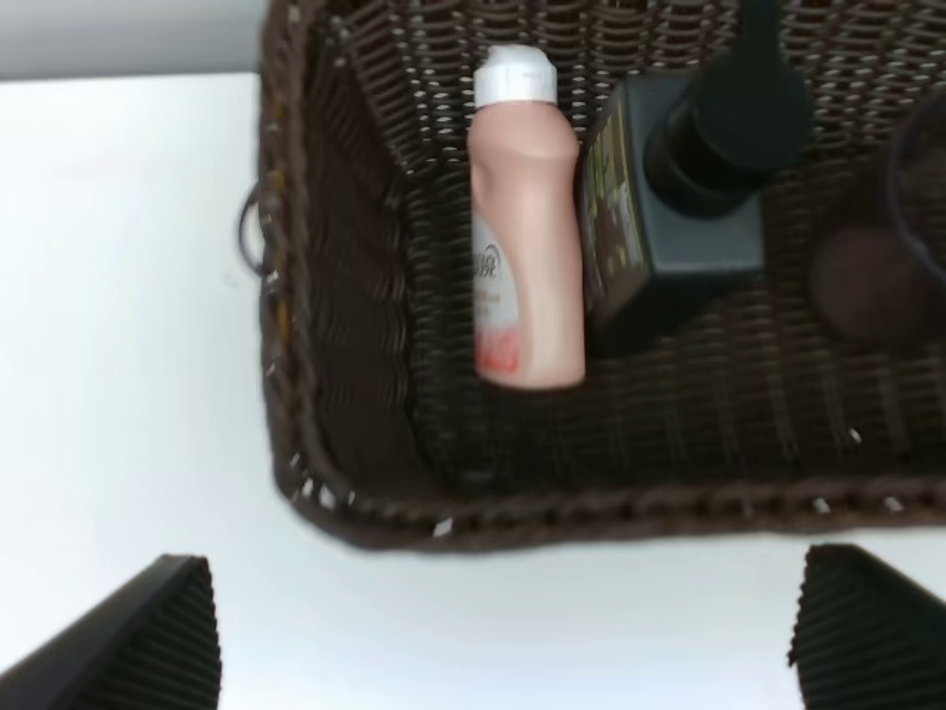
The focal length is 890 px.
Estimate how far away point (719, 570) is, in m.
0.33
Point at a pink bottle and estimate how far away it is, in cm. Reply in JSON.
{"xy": [523, 222], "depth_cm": 27.9}
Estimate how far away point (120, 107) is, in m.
0.36
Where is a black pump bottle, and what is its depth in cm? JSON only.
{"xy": [680, 179], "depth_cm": 22.8}
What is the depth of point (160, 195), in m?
0.36
